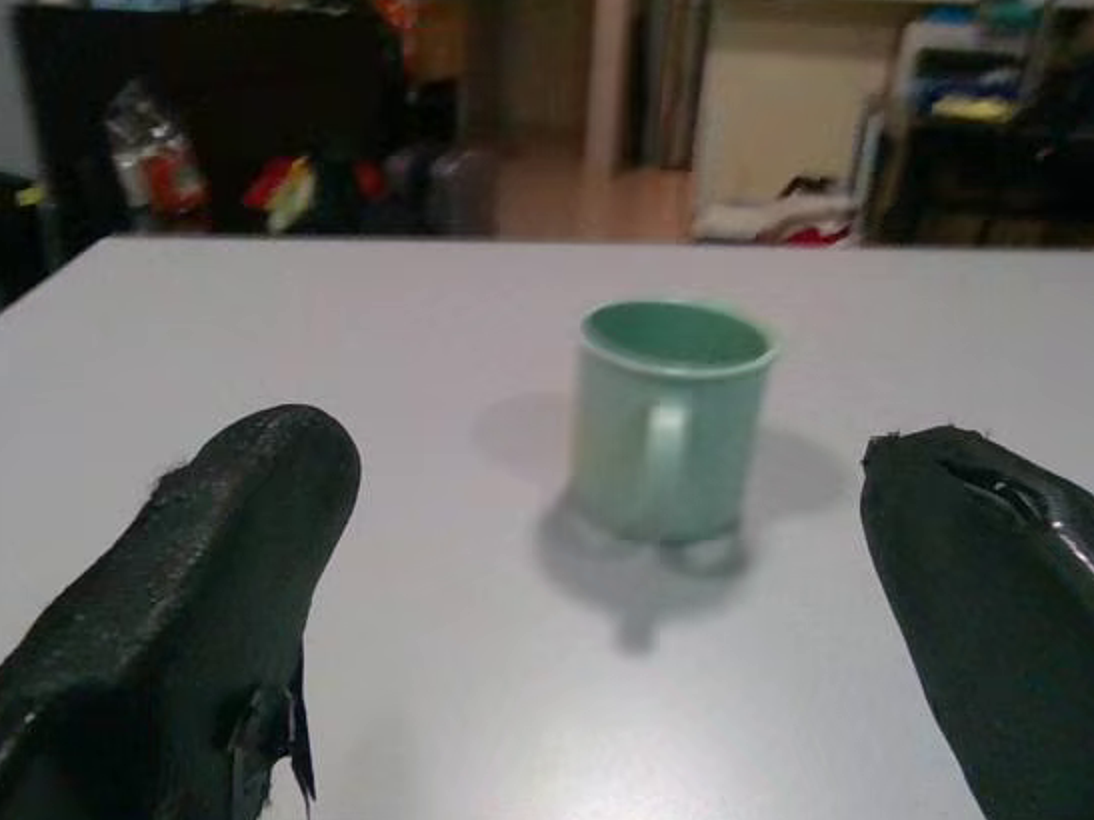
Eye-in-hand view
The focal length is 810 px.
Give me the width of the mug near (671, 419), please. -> That'd be about 7.3 cm.
